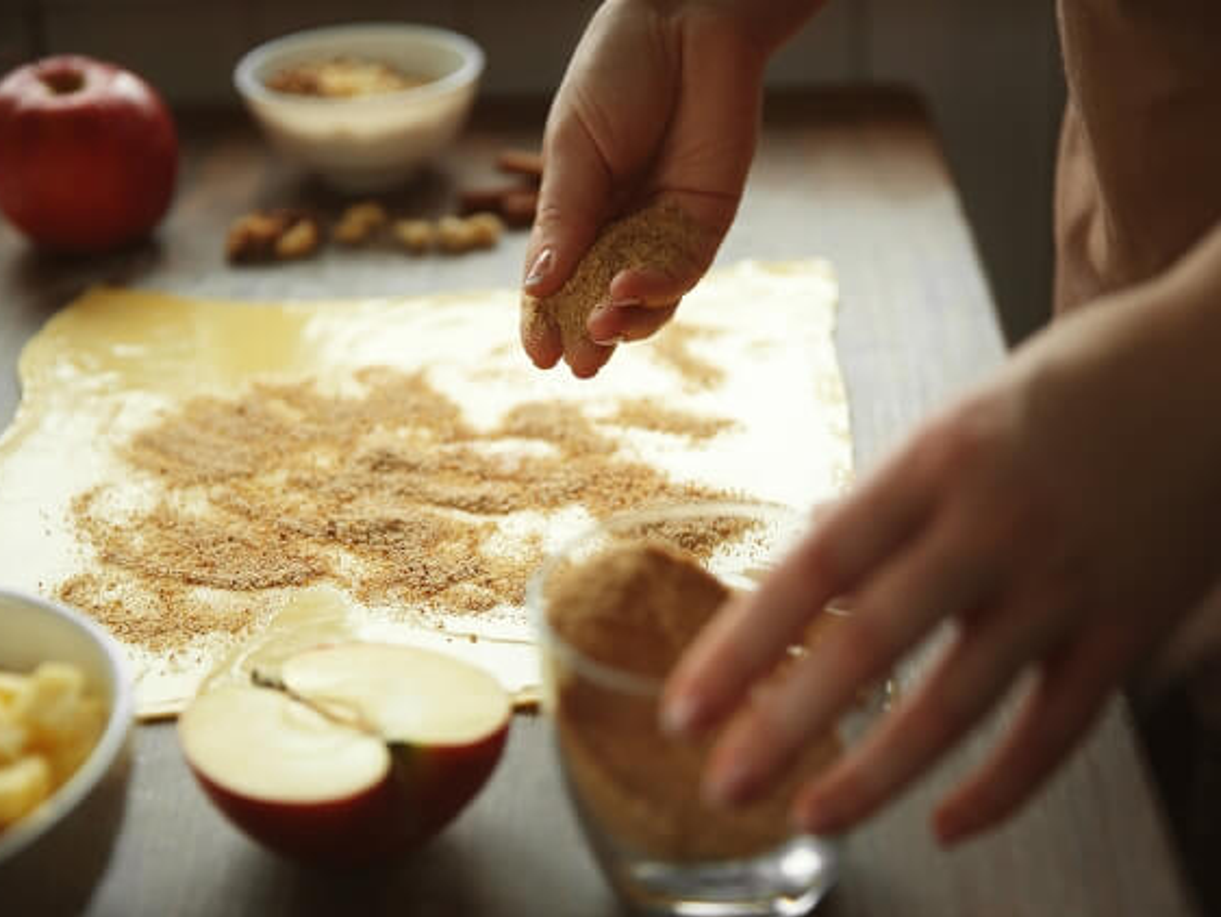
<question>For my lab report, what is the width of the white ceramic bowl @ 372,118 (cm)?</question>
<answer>9.6 cm</answer>
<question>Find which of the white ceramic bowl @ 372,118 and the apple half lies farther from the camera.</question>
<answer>the white ceramic bowl</answer>
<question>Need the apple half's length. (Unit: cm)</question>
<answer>8.1 cm</answer>
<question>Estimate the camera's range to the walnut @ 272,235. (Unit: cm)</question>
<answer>96.0 cm</answer>
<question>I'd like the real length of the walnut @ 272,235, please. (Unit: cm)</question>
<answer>3.9 cm</answer>
